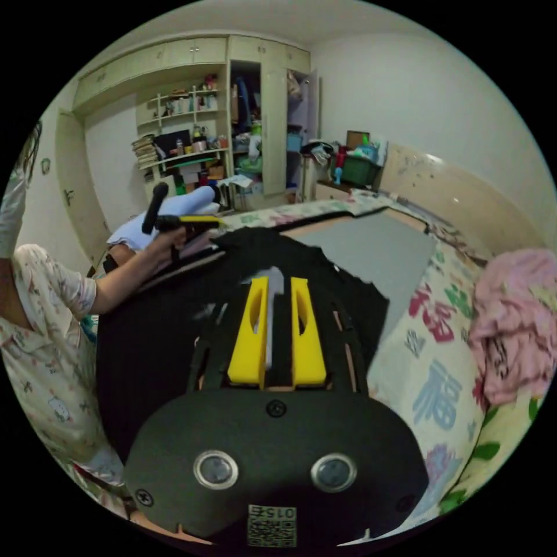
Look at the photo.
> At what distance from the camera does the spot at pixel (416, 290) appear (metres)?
0.62 meters
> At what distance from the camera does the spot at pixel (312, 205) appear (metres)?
1.49 meters
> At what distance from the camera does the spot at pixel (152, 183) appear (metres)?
2.25 meters
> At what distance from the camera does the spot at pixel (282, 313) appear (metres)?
0.53 meters
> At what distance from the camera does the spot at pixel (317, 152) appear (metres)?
2.38 meters
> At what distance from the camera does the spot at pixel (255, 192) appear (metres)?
3.47 meters
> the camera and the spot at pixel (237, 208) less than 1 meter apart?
Nope
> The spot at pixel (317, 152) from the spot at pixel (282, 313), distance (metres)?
3.17 meters
